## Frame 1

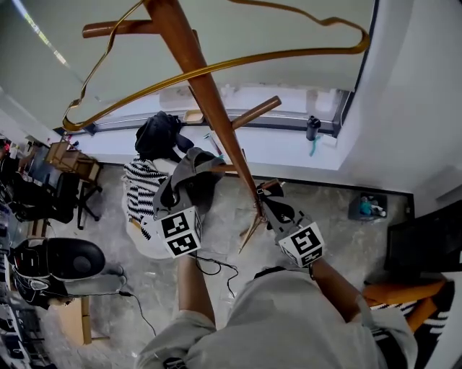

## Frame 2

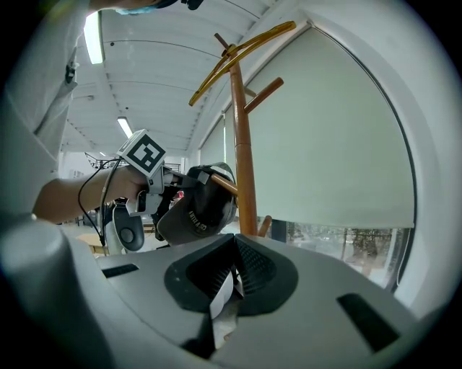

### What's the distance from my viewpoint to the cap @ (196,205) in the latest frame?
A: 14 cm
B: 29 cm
B

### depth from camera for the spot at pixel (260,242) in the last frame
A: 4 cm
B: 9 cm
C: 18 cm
B

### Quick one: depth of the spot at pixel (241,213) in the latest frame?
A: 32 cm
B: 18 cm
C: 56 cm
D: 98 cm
B

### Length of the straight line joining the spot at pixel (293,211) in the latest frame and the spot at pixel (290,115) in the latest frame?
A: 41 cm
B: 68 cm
B

